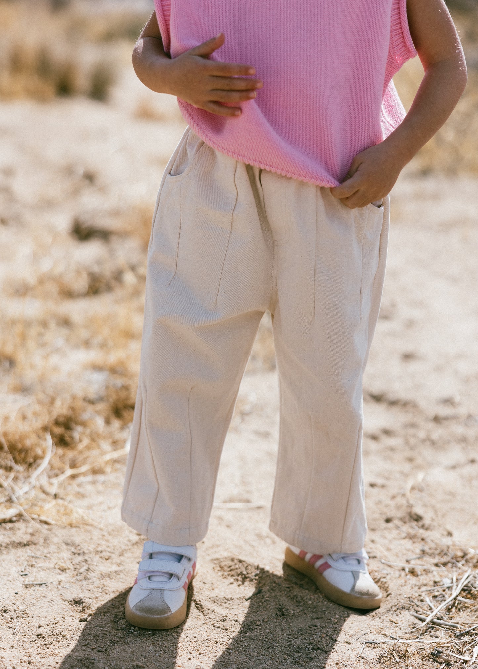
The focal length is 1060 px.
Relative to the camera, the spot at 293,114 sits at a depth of 122.8 cm.
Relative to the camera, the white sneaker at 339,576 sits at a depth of 143.2 cm.
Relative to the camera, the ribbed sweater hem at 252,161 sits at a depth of 122.1 cm.
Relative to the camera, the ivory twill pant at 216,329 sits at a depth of 130.2 cm.
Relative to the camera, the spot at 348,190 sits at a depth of 123.5 cm.
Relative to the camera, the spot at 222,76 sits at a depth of 118.1 cm.
